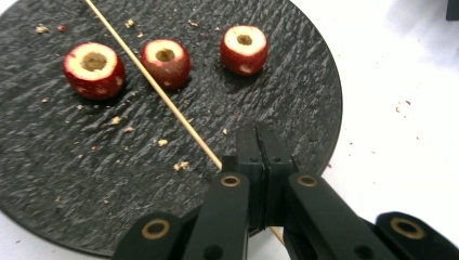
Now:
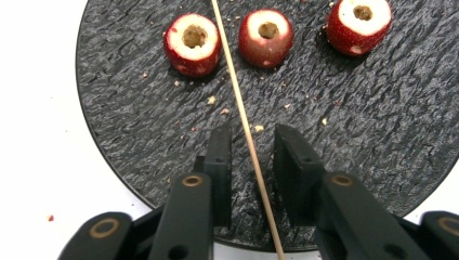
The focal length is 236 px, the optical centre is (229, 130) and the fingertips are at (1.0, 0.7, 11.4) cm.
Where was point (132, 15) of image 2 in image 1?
[36, 48]
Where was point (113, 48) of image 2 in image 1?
[9, 76]
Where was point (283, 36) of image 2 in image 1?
[178, 59]
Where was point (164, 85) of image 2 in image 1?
[65, 109]
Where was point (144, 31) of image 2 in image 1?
[48, 62]
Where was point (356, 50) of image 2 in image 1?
[246, 69]
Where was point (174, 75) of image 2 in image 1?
[78, 100]
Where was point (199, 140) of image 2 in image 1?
[100, 158]
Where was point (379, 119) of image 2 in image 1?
[274, 125]
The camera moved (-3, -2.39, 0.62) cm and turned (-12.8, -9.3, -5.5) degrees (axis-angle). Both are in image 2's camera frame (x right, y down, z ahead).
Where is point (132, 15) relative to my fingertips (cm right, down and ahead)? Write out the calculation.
Match in image 1: (36, 48)
Lens distortion: small
Without the rotation = (36, 48) rotated by (12.8, 9.3, 5.5) degrees = (87, -21)
Parallax in x = 87 - 132 = -45 px
Pixels from centre = 87 - 229 = -142 px
Depth = (focal length * move right - pixels from centre * move ahead) / parallax = (236 * (-3) - (-142) * 0.62) / (-45) = (-708 - (-88.04)) / (-45) = -619.96 / (-45) = 13.8 cm
Right of the camera = (x - centre x) * depth / focal length = (132 - 229) * 13.8 / 236 = -5.7 cm
Down from the camera = (y - centre y) * depth / focal length = (15 - 130) * 13.8 / 236 = -6.7 cm
Offset = (right, down, depth) - fingertips = (-5.7, -6.7, 13.8) - (1.0, 0.7, 11.4) = (-6.7, -7.4, 2.4) cm
Is that point where the fingertips would close? no
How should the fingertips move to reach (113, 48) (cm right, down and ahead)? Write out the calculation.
Match in image 1: (9, 76)
Lens distortion: small
Without the rotation = (9, 76) rotated by (12.8, 9.3, 5.5) degrees = (65, 9)
Parallax in x = 65 - 113 = -48 px
Pixels from centre = 65 - 229 = -164 px
Depth = (focal length * move right - pixels from centre * move ahead) / parallax = (236 * (-3) - (-164) * 0.62) / (-48) = (-708 - (-101.68)) / (-48) = -606.32 / (-48) = 12.6 cm
Right of the camera = (x - centre x) * depth / focal length = (113 - 229) * 12.6 / 236 = -6.2 cm
Down from the camera = (y - centre y) * depth / focal length = (48 - 130) * 12.6 / 236 = -4.4 cm
Offset = (right, down, depth) - fingertips = (-6.2, -4.4, 12.6) - (1.0, 0.7, 11.4) = (-7.2, -5.1, 1.2) cm
Is that point where the fingertips would close? no
